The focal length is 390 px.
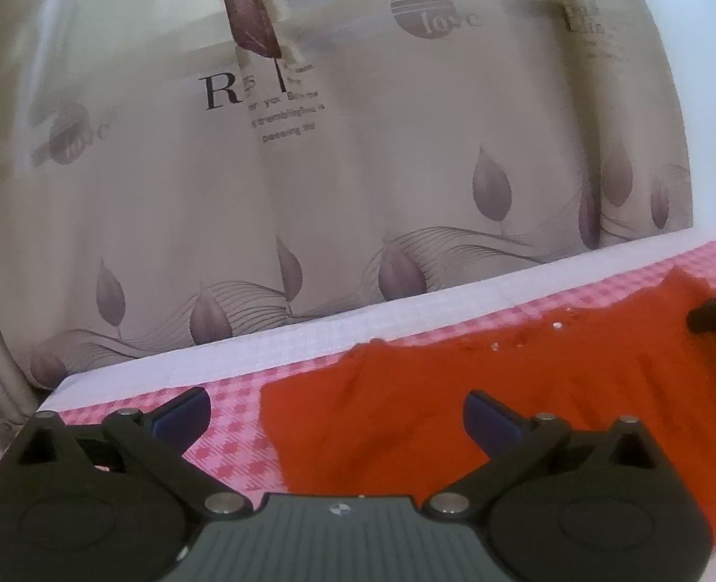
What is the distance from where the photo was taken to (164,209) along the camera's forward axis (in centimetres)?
39.9

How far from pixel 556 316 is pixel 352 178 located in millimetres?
253

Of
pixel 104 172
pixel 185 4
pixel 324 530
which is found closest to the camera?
pixel 324 530

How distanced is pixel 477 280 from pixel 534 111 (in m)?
0.23

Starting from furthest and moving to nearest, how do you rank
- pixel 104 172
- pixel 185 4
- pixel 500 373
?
pixel 104 172 → pixel 185 4 → pixel 500 373

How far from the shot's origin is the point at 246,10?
0.27 metres

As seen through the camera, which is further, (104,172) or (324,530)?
(104,172)

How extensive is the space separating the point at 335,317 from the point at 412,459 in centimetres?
27.2

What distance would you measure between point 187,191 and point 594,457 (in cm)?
43.6

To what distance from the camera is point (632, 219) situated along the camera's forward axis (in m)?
0.43

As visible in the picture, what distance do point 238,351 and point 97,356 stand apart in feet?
0.80

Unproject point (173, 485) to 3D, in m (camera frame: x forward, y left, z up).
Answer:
(0.061, 0.035, -0.037)

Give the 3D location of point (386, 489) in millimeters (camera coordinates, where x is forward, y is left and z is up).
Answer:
(178, -16, -101)

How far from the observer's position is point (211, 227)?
1.353 feet

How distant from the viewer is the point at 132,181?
0.38 meters

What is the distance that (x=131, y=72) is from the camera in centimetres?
33.3

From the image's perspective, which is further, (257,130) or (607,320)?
(257,130)

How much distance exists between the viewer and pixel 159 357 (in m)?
0.45

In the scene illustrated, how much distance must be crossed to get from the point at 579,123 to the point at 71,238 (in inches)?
26.48

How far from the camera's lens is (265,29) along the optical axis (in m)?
0.29

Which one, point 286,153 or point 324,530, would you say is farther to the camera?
point 286,153

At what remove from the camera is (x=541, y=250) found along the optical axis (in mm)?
463

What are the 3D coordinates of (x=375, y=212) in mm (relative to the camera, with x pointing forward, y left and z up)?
(426, -20, 88)
